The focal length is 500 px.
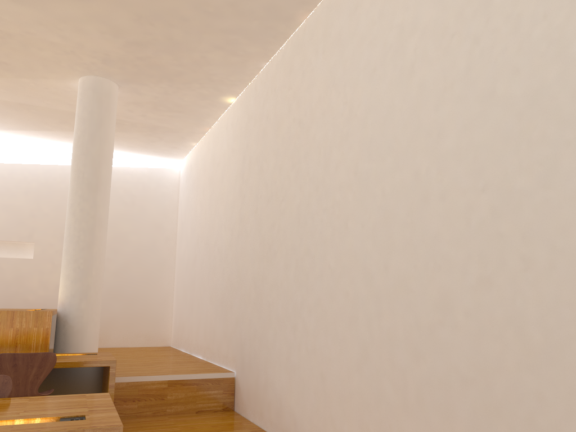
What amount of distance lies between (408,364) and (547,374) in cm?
83

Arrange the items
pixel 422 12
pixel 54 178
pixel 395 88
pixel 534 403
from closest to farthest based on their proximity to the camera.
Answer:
pixel 534 403 < pixel 422 12 < pixel 395 88 < pixel 54 178

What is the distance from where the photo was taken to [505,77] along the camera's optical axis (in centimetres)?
212

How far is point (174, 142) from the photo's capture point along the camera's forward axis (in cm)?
778

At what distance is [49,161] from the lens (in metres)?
8.31

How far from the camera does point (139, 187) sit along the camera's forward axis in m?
8.70

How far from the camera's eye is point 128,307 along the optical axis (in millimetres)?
8305

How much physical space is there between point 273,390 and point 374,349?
1636 mm

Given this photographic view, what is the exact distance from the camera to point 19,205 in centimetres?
791

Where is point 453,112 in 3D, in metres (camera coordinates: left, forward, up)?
(-0.80, 2.41, 0.50)

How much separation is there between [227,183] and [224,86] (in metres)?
1.15

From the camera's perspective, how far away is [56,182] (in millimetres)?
8184

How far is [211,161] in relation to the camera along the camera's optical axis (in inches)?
271

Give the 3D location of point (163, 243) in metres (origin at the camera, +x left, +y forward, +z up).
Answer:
(2.17, 8.70, -0.48)

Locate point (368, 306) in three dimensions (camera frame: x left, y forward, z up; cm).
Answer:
(-48, 295, -53)

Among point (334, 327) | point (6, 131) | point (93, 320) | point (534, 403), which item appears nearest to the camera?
point (534, 403)

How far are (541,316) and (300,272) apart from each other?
2187mm

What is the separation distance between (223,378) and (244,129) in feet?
8.78

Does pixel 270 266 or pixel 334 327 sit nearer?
pixel 334 327

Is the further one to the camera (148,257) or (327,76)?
(148,257)

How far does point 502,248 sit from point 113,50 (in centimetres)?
430

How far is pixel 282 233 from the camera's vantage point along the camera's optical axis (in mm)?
4282

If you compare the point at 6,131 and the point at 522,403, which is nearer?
the point at 522,403
